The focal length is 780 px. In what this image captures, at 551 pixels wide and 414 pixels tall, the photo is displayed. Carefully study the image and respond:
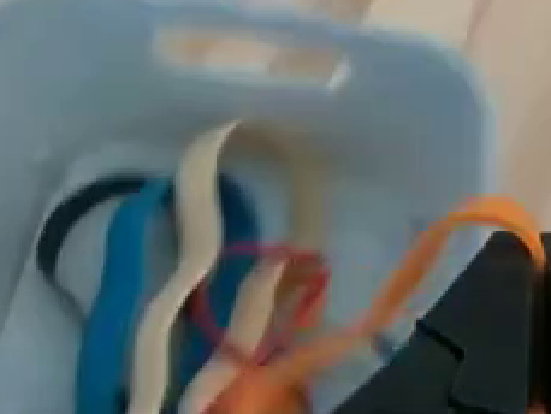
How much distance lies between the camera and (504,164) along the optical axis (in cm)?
29.0

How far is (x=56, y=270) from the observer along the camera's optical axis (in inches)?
10.37

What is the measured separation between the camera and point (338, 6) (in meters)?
0.319

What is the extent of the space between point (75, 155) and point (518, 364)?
0.223m

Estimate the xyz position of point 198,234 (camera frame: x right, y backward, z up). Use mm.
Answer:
(-21, -242, -8)

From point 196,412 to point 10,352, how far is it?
0.228 ft

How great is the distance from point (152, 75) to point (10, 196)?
5.3 centimetres

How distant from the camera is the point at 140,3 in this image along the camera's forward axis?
221mm

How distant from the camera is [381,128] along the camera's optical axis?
24.4cm

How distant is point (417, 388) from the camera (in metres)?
0.064

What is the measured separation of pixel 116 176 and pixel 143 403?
0.258ft

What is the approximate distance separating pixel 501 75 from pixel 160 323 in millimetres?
167

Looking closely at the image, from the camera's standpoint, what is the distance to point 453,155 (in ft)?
0.739

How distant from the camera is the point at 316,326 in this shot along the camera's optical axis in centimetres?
25.4

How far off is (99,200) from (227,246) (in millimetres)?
48

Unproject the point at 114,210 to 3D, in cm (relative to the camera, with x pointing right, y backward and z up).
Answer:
(-4.8, -26.3, 0.0)

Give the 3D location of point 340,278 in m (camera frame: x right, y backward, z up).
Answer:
(0.023, -0.266, -0.024)

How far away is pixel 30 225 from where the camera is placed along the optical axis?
26.4 centimetres
